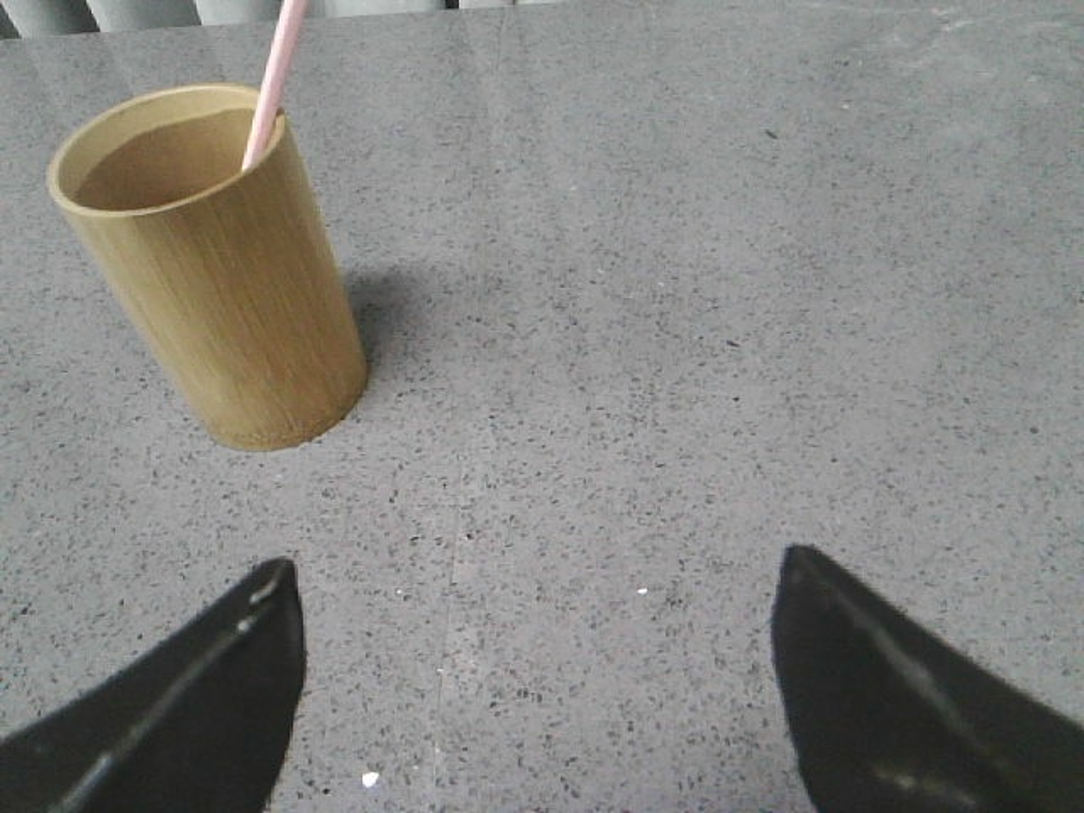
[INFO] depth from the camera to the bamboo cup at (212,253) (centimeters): 27.9
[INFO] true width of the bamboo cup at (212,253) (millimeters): 77
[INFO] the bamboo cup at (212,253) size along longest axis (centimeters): 14.5
